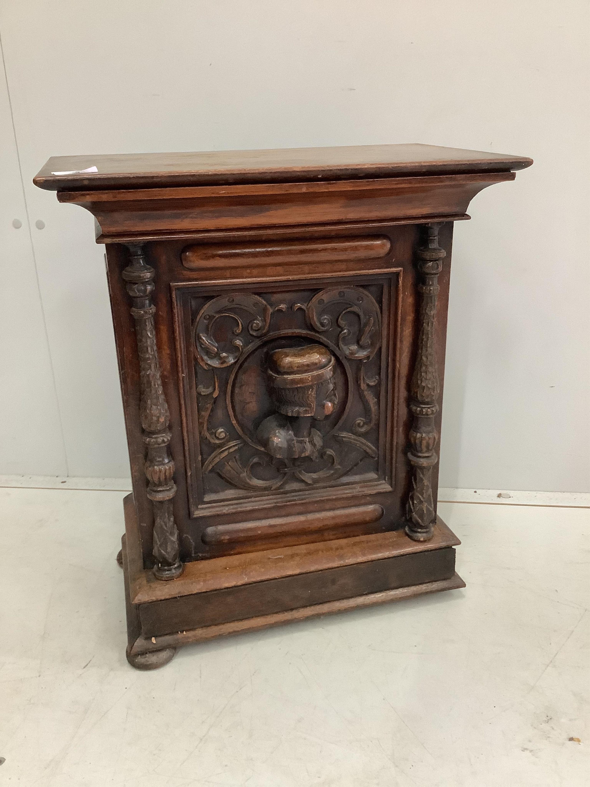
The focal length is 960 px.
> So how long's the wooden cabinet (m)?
I'd put the wooden cabinet at 0.77 m.
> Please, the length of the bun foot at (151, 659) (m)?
It measures roughly 0.07 m.
